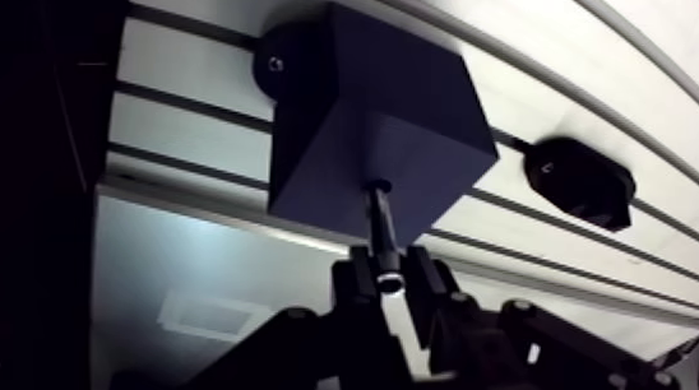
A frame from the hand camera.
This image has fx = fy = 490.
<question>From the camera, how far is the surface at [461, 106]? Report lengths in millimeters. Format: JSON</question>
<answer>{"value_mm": 205}</answer>
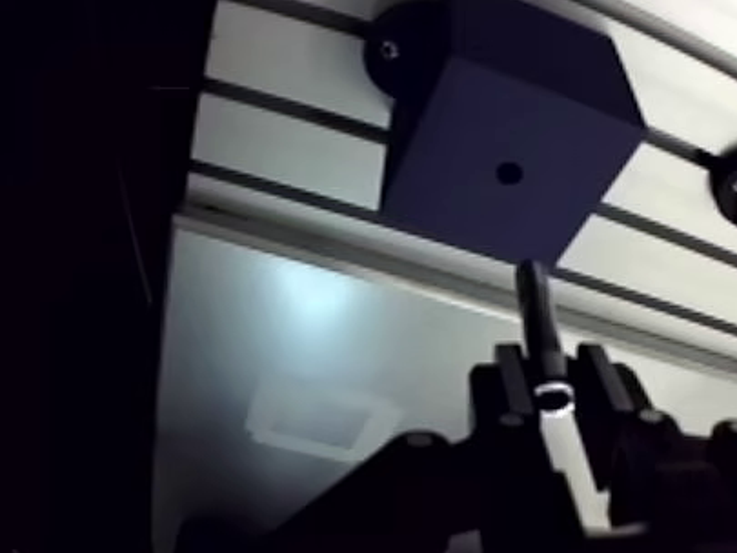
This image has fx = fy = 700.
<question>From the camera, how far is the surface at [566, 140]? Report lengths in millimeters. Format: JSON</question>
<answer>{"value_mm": 231}</answer>
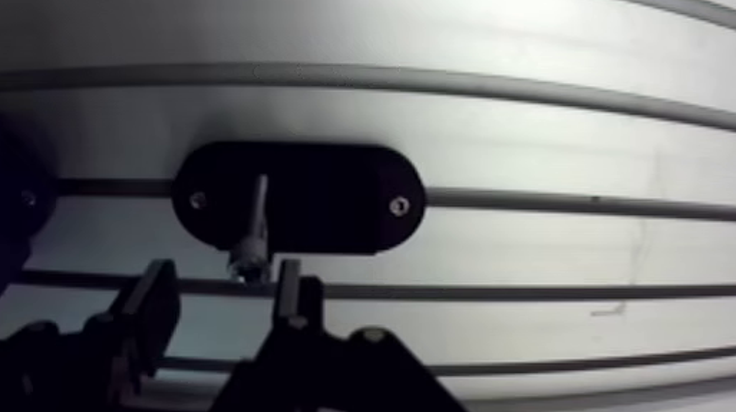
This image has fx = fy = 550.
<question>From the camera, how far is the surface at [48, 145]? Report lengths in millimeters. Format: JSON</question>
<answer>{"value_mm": 210}</answer>
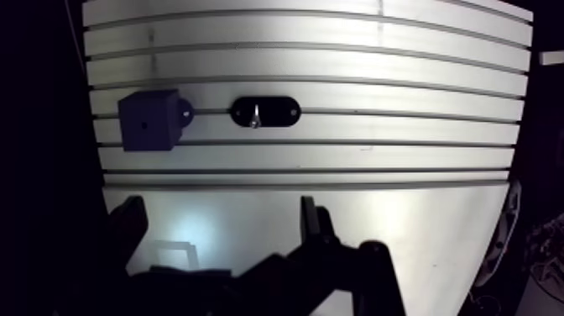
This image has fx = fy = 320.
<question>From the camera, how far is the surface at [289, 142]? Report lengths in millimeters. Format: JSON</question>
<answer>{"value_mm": 511}</answer>
